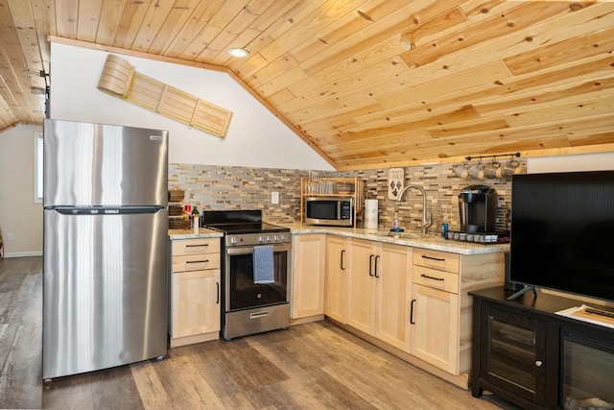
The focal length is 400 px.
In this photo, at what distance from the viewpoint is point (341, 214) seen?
3969 millimetres

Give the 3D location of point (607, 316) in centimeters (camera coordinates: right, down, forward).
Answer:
(152, 56, 203)

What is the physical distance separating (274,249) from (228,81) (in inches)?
69.0

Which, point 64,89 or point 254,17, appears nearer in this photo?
point 254,17

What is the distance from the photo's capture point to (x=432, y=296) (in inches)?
109

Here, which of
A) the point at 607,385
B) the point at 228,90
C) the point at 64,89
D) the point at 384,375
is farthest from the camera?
the point at 228,90

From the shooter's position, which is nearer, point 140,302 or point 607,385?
point 607,385

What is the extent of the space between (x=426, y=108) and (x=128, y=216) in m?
2.29

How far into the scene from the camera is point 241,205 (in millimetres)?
4105

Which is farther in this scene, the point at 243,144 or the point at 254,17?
the point at 243,144

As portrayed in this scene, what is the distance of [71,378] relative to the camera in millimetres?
2689

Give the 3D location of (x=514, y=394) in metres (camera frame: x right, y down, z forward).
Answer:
(1.18, 1.07, 2.29)

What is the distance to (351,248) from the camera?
11.6 ft

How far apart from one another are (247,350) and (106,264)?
1240mm

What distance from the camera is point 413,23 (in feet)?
7.84

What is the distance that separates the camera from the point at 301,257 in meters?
3.72

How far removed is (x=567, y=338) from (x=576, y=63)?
1.41 m

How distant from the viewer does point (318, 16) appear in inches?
105

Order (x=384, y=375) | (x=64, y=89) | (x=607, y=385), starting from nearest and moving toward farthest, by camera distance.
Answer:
1. (x=607, y=385)
2. (x=384, y=375)
3. (x=64, y=89)

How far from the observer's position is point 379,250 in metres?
3.22

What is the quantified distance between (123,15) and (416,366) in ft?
10.7

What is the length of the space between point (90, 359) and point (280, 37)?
266 centimetres

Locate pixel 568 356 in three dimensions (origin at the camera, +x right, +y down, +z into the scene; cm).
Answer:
(134, 78, 207)
